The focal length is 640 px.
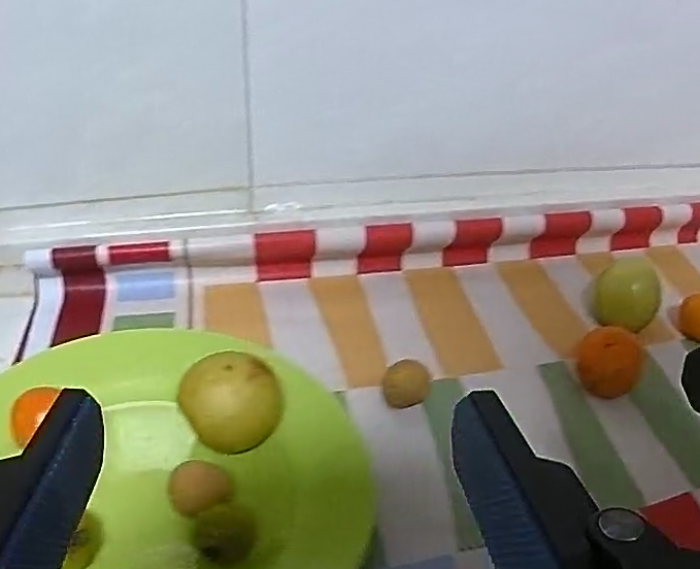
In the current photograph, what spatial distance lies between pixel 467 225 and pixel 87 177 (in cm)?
26.1

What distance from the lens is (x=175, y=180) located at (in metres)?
0.403

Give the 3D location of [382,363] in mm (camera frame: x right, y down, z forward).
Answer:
(20, 47, 374)

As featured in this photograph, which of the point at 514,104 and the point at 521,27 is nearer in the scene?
the point at 521,27

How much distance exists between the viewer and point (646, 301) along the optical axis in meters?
0.386

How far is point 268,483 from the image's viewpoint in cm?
28.9

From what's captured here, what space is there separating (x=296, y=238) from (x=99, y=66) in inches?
6.60

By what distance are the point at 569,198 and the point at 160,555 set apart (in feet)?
1.240

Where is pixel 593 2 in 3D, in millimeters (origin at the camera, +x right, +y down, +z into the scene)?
(174, -190, 386)

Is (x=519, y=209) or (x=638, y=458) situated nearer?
(x=638, y=458)

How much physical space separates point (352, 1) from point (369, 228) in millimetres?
149

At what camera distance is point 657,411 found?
34.3 centimetres

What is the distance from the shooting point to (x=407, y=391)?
0.336 m

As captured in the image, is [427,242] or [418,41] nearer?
[418,41]

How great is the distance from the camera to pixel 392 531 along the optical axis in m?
0.279

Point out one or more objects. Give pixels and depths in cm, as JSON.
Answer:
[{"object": "small brown fruit", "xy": [405, 381], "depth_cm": 33.6}, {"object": "green apple", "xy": [627, 293], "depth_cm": 38.7}]

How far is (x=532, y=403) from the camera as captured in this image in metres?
0.349

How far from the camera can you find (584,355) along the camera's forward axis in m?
0.349
